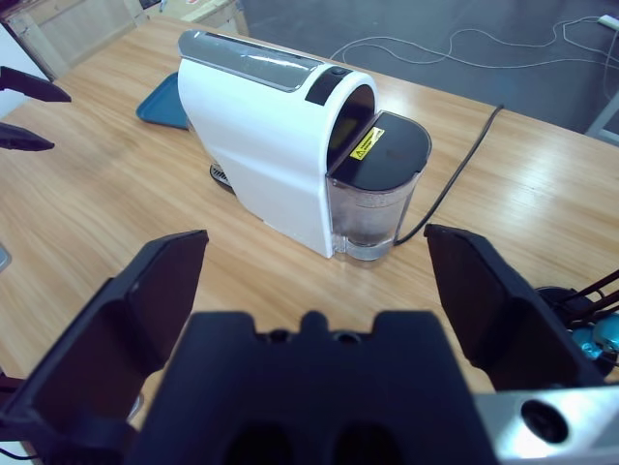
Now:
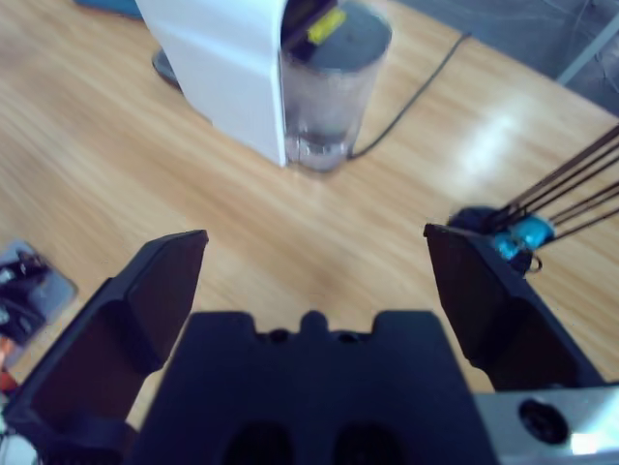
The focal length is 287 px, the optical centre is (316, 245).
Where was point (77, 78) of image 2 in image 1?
[147, 189]
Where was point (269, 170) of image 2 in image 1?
[316, 261]
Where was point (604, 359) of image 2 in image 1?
out of view
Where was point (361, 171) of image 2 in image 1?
[408, 256]
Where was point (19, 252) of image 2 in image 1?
hidden
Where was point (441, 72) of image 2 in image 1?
[478, 147]
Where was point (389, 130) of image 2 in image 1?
[432, 211]
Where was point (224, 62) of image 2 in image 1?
[275, 181]
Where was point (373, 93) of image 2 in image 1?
hidden
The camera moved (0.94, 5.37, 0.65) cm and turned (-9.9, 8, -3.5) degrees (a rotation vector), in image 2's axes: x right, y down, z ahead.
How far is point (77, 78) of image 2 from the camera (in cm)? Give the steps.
In image 1: (147, 189)
Lens distortion: too large to triangulate
Estimated depth ≈ 43.1 cm
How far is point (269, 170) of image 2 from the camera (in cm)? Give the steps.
In image 1: (316, 261)
Lens distortion: small
Corrected for the turn = (316, 261) rotated by (9.9, -8, 3.5) degrees = (276, 210)
Parallax in y = 210 − 170 = 40 px
Pixels from centre = 210 − 245 = -35 px
Depth = (focal length × move down − pixels from centre × move ahead) ÷ parallax = (287 × 5.37 − (-35) × 0.65) ÷ 40 = (1541.19 − (-22.75)) ÷ 40 = 1563.94 ÷ 40 = 39.1 cm
